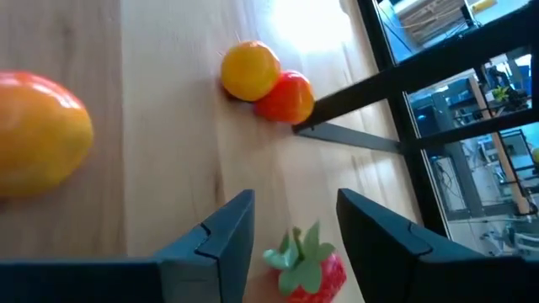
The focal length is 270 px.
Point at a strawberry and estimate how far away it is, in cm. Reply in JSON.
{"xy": [307, 263], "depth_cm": 12.3}
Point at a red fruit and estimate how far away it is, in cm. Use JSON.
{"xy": [285, 106], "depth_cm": 15.3}
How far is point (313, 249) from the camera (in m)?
0.128
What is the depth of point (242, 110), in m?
0.157
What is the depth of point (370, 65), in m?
0.357
